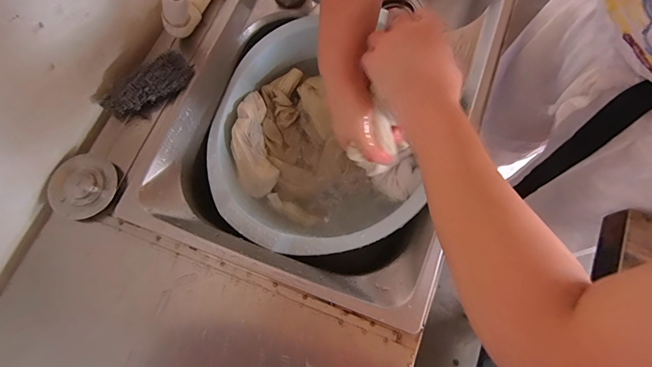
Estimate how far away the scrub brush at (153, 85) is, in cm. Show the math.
Edge pixels: (115, 117), (185, 58)
Real size across the view ≈ 12.5 cm
Apparent size = √((185 − 115)² + (117 − 58)²) = 92 px
Focal length ≈ 370 px
Depth = focal length × real size ÷ apparent size = 370 × 12.5 ÷ 92 = 50.3 cm
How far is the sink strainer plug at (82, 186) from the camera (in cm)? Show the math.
Edge pixels: (47, 187), (118, 187)
Real size across the view ≈ 9.1 cm
Apparent size = 118 − 47 = 71 px
Depth = focal length × real size ÷ apparent size = 370 × 9.1 ÷ 71 = 47.4 cm
